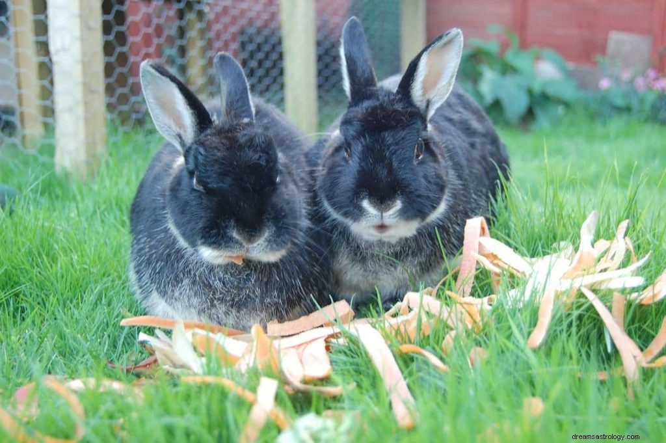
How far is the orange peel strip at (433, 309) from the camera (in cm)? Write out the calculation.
Edge pixels: (404, 298), (462, 324)
Real size ≈ 4.9 cm
Apparent size = √((462 − 404)² + (324 − 298)²) = 64 px
Focal length ≈ 1230 px
Depth = focal length × real size ÷ apparent size = 1230 × 4.9 ÷ 64 = 94.2 cm
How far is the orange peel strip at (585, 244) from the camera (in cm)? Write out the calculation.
Edge pixels: (596, 211), (573, 278)
Real size ≈ 5.7 cm
Apparent size = √((596 − 573)² + (278 − 211)²) = 71 px
Depth = focal length × real size ÷ apparent size = 1230 × 5.7 ÷ 71 = 98.7 cm
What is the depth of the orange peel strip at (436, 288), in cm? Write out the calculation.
Edge pixels: (428, 295), (456, 266)
Real size ≈ 3.3 cm
Apparent size = √((456 − 428)² + (295 − 266)²) = 40 px
Depth = focal length × real size ÷ apparent size = 1230 × 3.3 ÷ 40 = 101.5 cm
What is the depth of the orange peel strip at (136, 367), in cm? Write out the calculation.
Edge pixels: (109, 366), (157, 359)
Real size ≈ 3.7 cm
Apparent size = √((157 − 109)² + (366 − 359)²) = 49 px
Depth = focal length × real size ÷ apparent size = 1230 × 3.7 ÷ 49 = 92.9 cm
